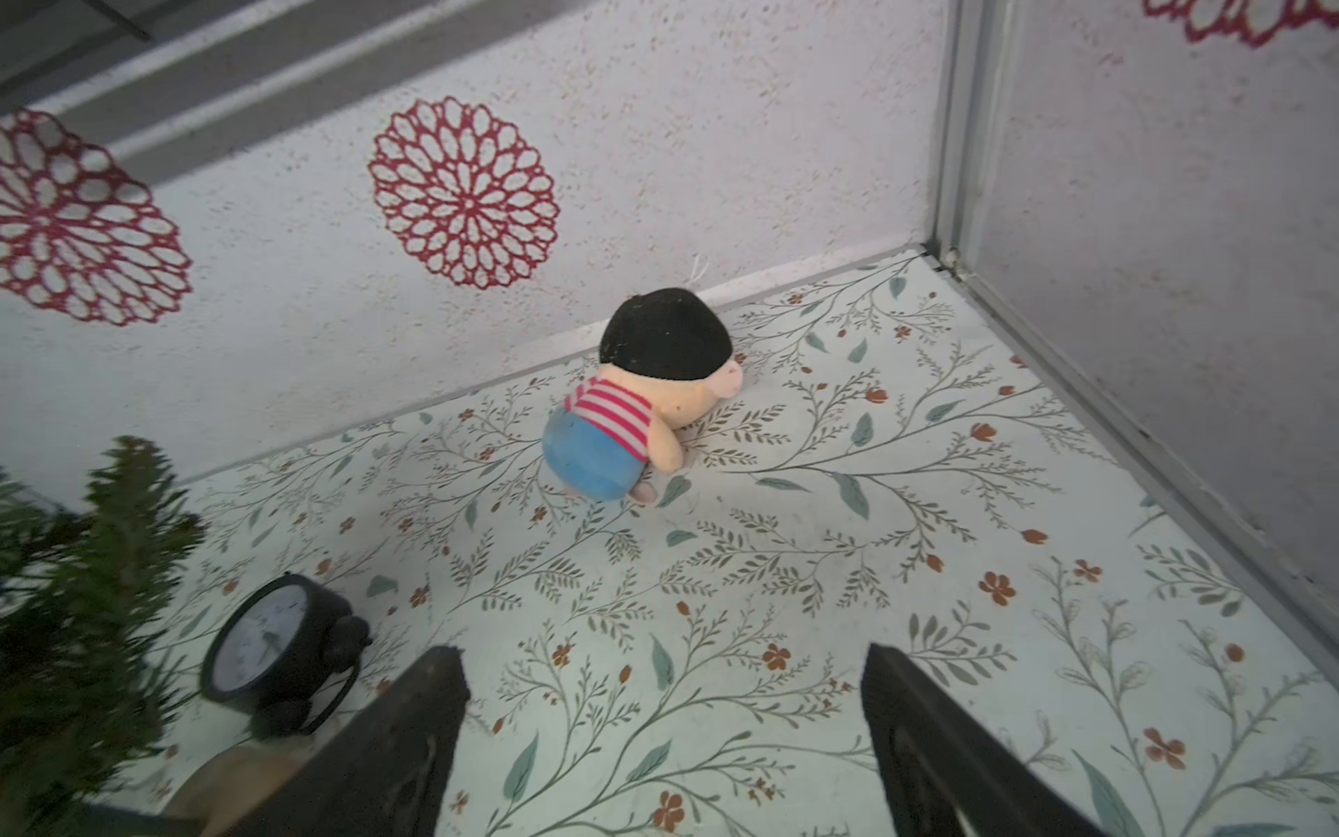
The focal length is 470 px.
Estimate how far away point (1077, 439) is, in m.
0.30
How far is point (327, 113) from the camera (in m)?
0.40
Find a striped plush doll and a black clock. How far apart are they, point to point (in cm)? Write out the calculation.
Striped plush doll: at (667, 370), depth: about 34.6 cm
Black clock: at (295, 637), depth: about 33.6 cm
Gap in the image plane: about 32.3 cm
Depth gap = 34.6 - 33.6 = 1.0 cm
Straight-line distance = sqrt(gap in the image plane^2 + depth gap^2) = sqrt(32.3^2 + 1.0^2) = 32.3 cm
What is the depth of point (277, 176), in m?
0.42
